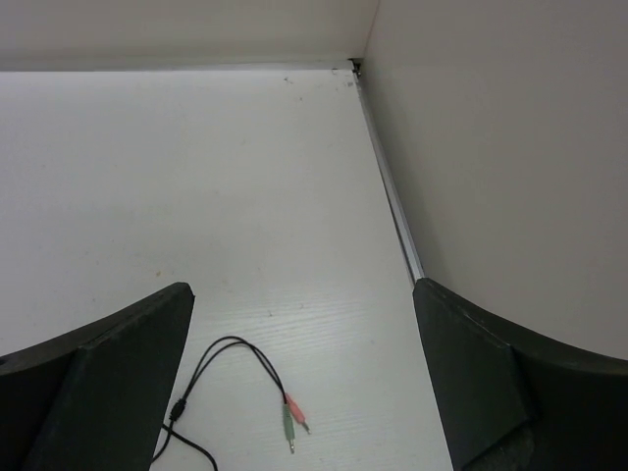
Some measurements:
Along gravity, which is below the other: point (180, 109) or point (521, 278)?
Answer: point (180, 109)
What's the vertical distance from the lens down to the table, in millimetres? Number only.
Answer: 442
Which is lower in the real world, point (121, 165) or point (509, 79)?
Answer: point (121, 165)
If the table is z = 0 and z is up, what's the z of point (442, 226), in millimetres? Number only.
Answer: 28
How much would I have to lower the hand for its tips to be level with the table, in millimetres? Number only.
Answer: 300
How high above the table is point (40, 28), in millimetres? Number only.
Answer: 46
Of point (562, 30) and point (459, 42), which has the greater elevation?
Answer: point (562, 30)
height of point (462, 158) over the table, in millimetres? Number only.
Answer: 107
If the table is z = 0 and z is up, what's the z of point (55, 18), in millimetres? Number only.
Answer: 60
